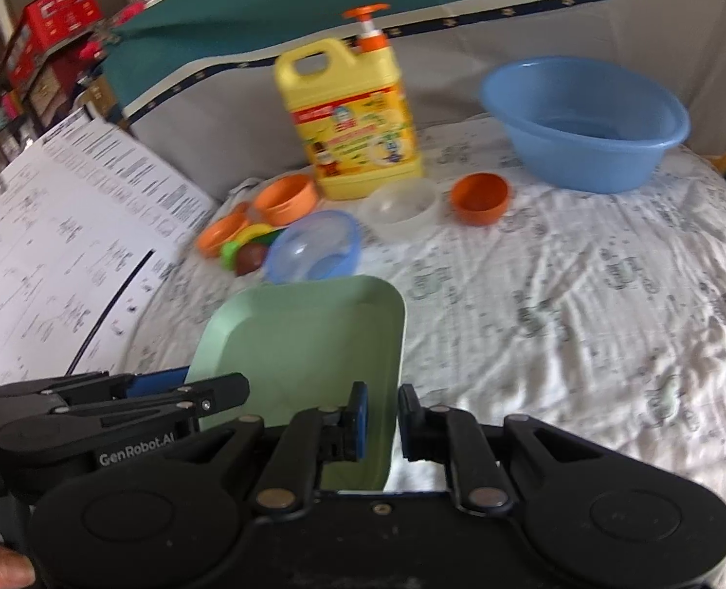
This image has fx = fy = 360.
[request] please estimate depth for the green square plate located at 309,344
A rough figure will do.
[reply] 0.19m
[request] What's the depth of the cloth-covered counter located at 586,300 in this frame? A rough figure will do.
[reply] 0.27m
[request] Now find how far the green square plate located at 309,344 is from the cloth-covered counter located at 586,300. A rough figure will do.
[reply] 0.24m
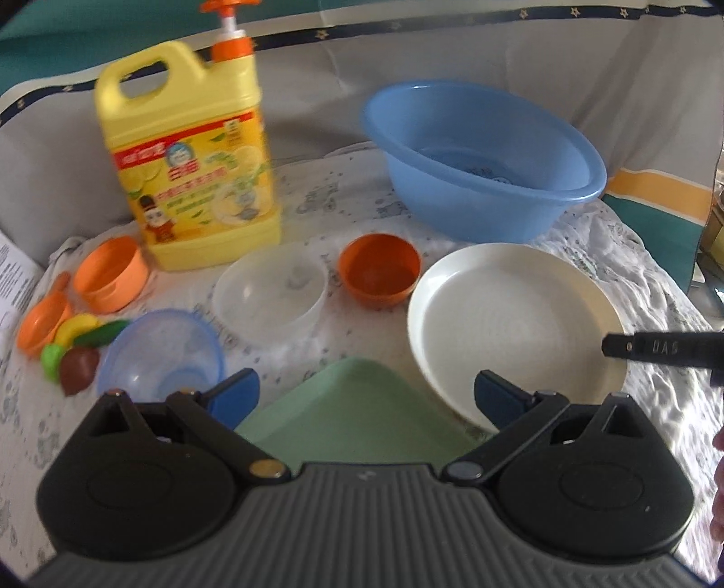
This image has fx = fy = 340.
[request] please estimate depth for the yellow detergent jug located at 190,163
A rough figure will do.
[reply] 0.24m
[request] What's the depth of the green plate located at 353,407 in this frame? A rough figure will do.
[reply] 0.22m
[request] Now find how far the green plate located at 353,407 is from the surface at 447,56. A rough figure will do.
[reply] 0.43m
